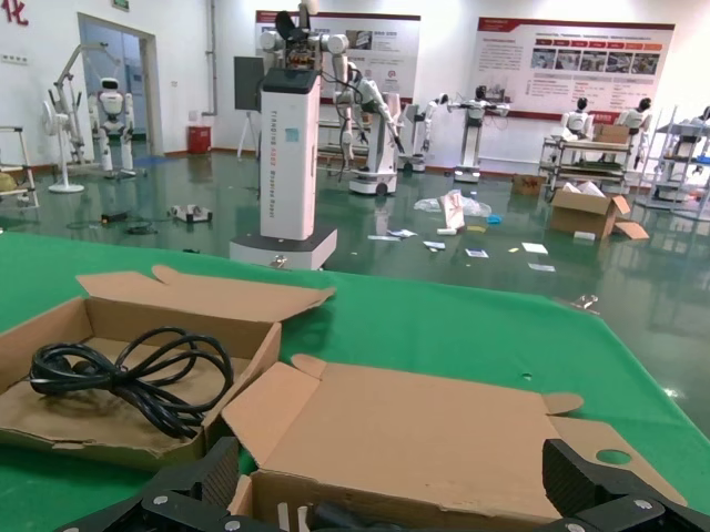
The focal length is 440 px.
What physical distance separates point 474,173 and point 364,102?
2.126m

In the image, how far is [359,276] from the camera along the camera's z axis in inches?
31.08

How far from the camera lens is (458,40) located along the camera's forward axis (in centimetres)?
589.9

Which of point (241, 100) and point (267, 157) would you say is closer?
point (267, 157)

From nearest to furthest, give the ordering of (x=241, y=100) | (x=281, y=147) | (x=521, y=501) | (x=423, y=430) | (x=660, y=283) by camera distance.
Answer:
(x=521, y=501)
(x=423, y=430)
(x=281, y=147)
(x=660, y=283)
(x=241, y=100)

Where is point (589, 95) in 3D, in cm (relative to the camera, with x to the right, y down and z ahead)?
(313.6, -233.7, 581.4)

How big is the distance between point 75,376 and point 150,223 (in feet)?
12.676

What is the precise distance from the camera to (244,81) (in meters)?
6.418

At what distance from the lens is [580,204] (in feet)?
14.093

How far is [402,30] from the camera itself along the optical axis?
234.81 inches

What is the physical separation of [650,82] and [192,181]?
20.136ft

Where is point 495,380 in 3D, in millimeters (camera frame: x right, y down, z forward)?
(160, 130, 503)

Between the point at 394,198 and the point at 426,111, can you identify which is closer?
the point at 394,198

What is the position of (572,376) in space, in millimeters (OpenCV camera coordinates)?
(261, 130, 523)

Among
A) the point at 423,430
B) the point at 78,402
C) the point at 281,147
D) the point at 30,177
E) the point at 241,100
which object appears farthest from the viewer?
the point at 241,100

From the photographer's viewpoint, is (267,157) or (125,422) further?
(267,157)

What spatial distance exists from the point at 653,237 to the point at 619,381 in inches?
192.12

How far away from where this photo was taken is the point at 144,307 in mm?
510

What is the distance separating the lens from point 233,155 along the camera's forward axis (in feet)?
23.818

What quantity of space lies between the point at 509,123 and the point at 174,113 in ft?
16.012

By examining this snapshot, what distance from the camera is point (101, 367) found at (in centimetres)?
40.8

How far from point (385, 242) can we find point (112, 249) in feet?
9.746

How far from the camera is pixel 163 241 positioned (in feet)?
11.322
